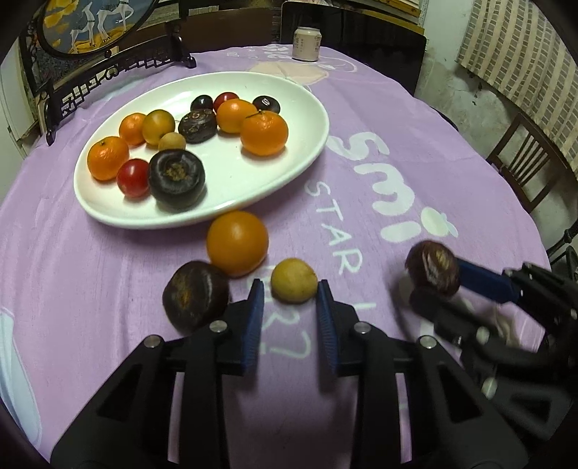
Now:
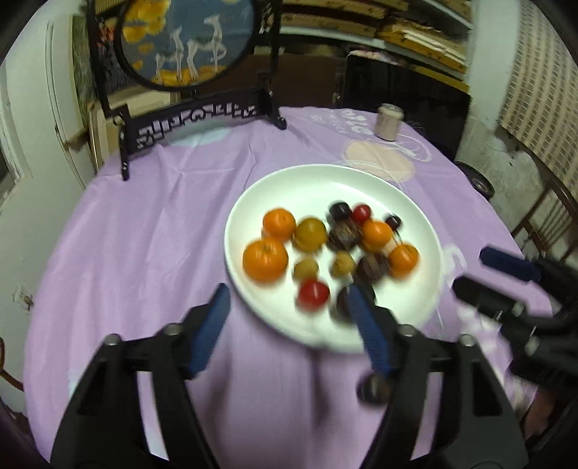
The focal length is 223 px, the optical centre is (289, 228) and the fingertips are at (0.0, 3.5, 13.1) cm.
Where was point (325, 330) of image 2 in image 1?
[145, 211]
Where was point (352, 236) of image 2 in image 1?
[199, 118]
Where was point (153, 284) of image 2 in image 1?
[41, 211]
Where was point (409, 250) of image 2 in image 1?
[266, 116]
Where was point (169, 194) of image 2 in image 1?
[71, 139]
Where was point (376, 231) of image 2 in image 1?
[232, 108]
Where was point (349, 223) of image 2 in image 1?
[203, 110]
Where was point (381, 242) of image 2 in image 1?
[238, 119]
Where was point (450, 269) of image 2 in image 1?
[362, 154]
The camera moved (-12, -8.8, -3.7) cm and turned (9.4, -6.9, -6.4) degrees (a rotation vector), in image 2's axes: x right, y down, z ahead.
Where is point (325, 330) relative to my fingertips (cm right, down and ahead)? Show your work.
Same point in image 1: (145, 211)
Lens distortion: too large to triangulate
Depth by eye ≈ 18.6 cm
Right of the camera ≈ 3.3 cm
Down from the camera ≈ 9.3 cm
Offset = (right, down, depth) - fingertips = (3.3, 9.3, 18.6) - (0.0, 3.5, 13.1) = (3.3, 5.8, 5.5) cm
Would closing now pinch that exact spot? no
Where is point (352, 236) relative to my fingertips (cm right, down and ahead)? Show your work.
Same point in image 1: (199, 118)
Lens distortion: too large to triangulate
Depth by eye ≈ 24.2 cm
Right of the camera ≈ 7.1 cm
Down from the camera ≈ 0.8 cm
Offset = (right, down, depth) - fingertips = (7.1, 0.8, 24.2) - (0.0, 3.5, 13.1) = (7.1, -2.7, 11.1) cm
Would closing now pinch that exact spot? no
